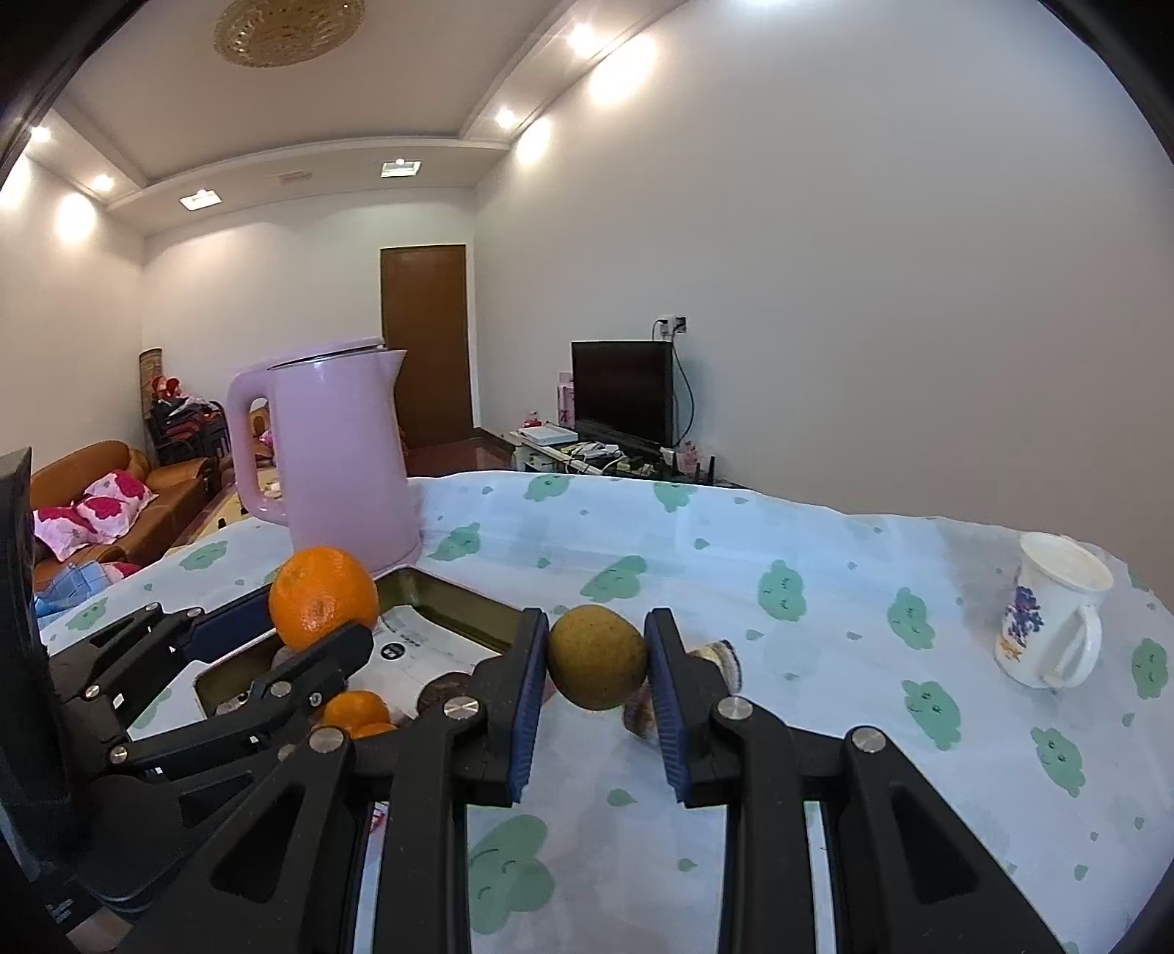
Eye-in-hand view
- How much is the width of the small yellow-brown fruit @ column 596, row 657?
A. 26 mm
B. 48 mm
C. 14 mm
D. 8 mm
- A.
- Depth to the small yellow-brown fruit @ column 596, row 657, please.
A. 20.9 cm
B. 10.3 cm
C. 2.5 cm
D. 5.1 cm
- B.
